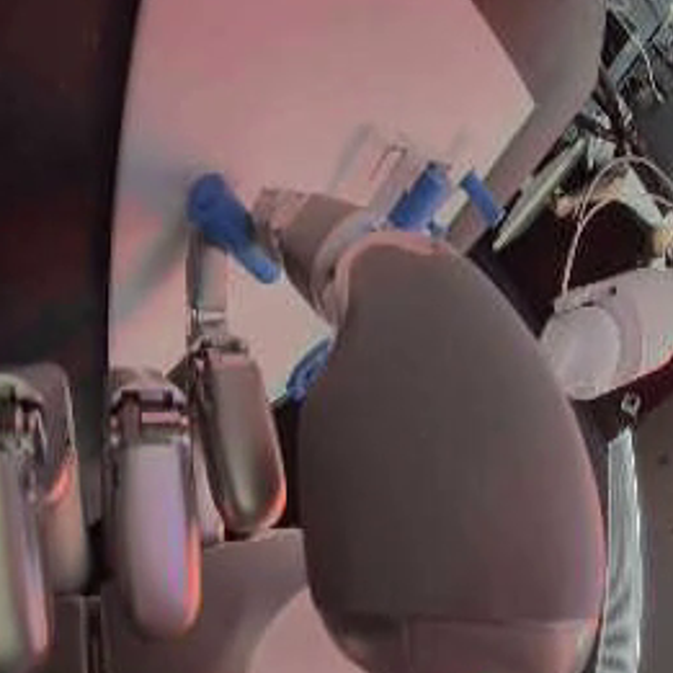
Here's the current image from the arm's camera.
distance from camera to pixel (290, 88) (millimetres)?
~104 millimetres
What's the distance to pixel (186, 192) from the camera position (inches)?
~4.1 inches
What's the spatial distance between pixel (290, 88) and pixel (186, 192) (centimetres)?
~4.5 centimetres
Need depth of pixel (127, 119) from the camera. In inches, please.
~2.8 inches
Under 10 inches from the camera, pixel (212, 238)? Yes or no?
yes
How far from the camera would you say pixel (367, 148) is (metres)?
~0.162 metres
